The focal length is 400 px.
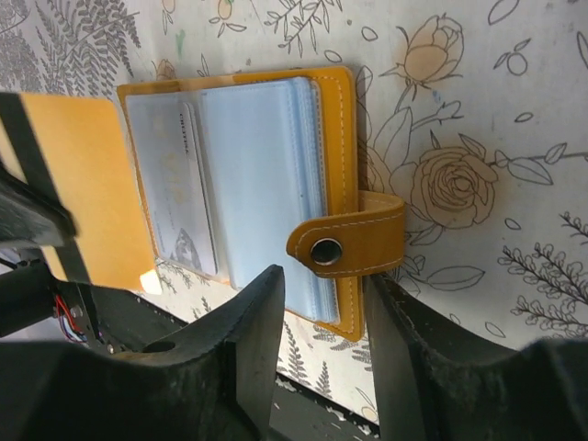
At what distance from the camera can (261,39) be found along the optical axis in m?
0.153

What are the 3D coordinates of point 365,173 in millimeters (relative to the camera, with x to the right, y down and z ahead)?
(25, -17, 139)

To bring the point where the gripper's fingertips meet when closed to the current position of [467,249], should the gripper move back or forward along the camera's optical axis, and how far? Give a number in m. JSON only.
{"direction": "back", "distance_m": 0.028}

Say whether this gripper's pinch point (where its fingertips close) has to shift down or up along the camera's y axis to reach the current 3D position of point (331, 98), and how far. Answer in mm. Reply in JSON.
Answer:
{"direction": "up", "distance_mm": 60}

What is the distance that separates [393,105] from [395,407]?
0.087m

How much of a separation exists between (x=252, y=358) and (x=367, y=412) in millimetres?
116

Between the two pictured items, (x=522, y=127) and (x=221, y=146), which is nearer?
(x=522, y=127)

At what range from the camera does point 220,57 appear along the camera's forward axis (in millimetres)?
172

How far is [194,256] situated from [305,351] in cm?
7.7

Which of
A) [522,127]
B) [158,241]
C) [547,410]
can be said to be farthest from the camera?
[158,241]

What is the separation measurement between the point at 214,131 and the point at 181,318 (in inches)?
6.30

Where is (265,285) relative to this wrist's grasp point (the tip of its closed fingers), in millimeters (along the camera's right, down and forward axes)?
(-20, -1, -30)

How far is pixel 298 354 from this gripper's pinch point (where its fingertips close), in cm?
7.0

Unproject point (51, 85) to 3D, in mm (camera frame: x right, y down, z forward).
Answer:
(-177, -99, 305)

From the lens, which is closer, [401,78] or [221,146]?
[401,78]

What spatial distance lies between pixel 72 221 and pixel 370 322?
0.407 ft

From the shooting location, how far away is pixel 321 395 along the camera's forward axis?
198 mm

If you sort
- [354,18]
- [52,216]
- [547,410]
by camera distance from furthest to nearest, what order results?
[52,216] > [354,18] > [547,410]

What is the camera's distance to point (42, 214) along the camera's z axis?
16.1cm

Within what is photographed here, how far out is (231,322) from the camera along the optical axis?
9.0 centimetres

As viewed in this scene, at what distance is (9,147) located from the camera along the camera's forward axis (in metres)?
0.155

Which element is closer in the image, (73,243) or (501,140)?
(501,140)

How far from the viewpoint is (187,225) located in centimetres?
20.9

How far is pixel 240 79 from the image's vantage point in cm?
16.4

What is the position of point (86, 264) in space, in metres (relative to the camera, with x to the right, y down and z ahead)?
(-0.088, 0.019, 0.176)

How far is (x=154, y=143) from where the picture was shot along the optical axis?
0.206 metres

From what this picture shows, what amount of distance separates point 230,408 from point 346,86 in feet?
0.325
